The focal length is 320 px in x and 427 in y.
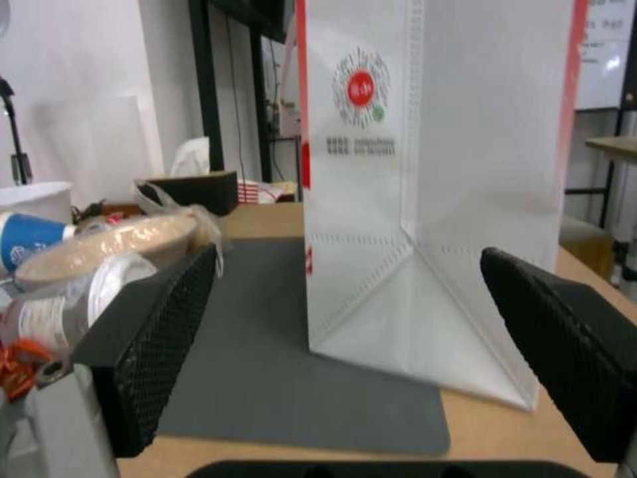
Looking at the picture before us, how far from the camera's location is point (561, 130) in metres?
0.23

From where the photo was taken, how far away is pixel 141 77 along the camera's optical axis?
79.0 centimetres

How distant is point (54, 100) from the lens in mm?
855

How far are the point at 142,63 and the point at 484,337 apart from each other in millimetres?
864

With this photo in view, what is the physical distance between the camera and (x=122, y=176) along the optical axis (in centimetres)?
85.7

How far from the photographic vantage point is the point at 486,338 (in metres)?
0.27

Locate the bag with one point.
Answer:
(424, 187)

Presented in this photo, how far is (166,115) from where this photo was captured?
0.81 m

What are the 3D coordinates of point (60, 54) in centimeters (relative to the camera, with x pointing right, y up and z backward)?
(-68.3, 36.7, -82.4)

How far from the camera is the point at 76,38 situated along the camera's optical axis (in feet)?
2.64

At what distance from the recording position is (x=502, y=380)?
0.28m

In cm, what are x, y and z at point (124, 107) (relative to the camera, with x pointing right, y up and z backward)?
(-50.9, 25.9, -81.7)

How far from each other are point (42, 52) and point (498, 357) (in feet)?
3.73
